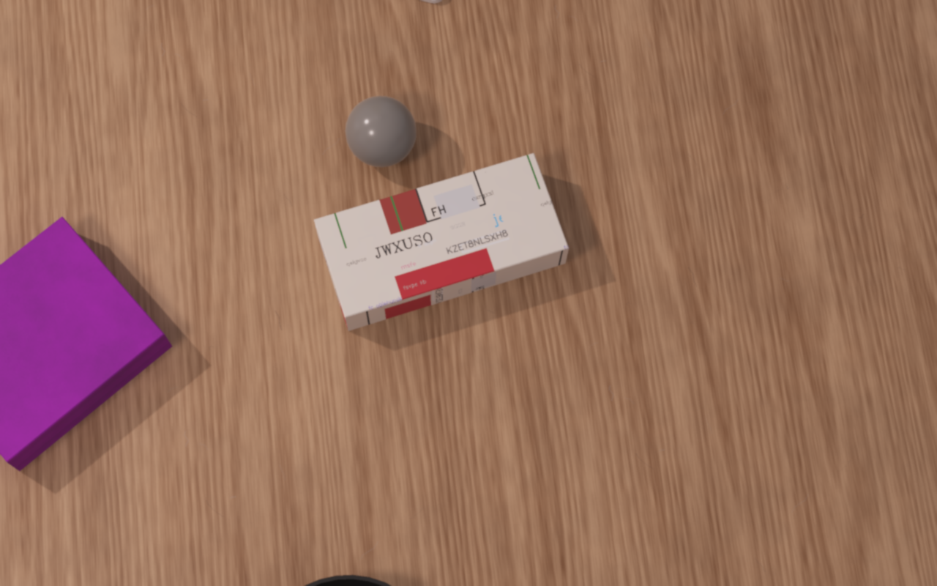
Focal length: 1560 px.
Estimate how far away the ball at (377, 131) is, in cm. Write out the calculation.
Real size: about 5.5 cm
Opposite edges: (345, 131), (416, 131)
Size in pixels = 416 - 345 = 71 px
Depth = focal length * real size / size in pixels = 1560 * 5.5 / 71 = 120.8 cm
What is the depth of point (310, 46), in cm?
129.5
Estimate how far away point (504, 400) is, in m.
1.21
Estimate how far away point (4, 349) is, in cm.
117.7
